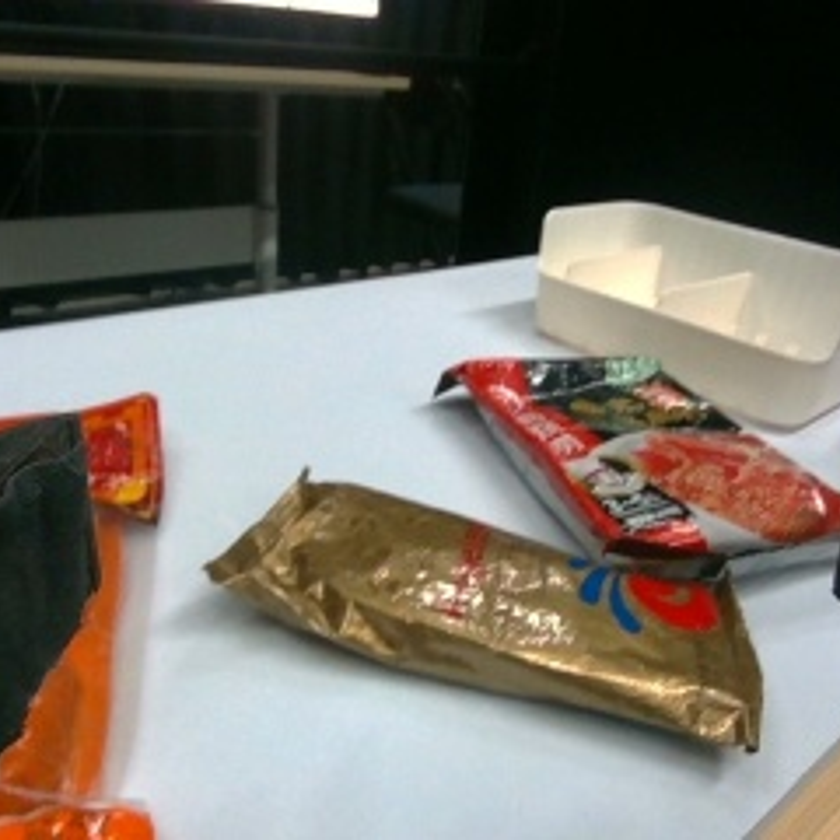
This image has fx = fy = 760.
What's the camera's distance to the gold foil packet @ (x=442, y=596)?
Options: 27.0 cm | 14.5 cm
27.0 cm

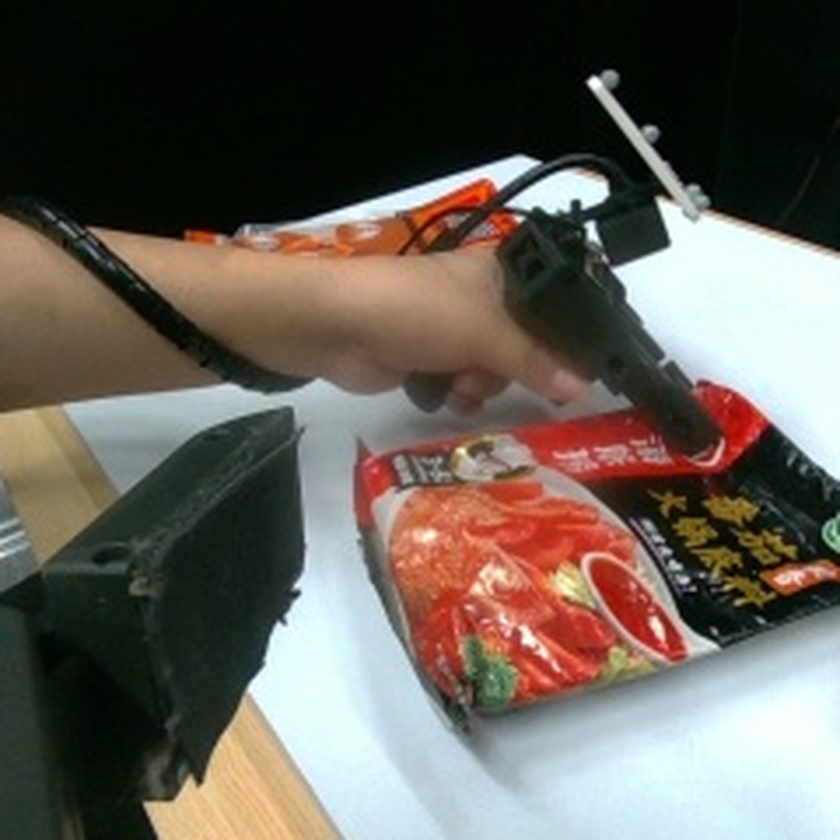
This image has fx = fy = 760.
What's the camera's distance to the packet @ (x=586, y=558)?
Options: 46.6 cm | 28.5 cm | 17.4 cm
28.5 cm

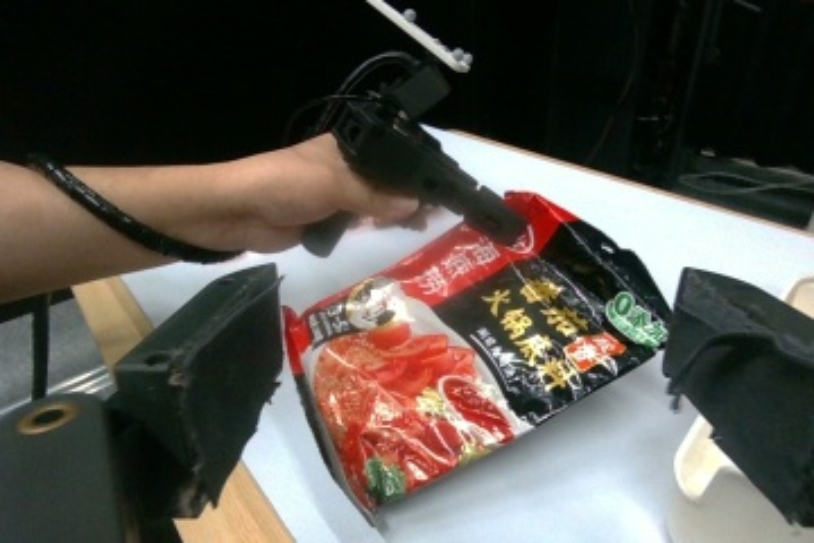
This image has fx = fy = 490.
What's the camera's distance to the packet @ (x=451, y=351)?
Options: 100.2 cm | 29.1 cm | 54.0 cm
29.1 cm

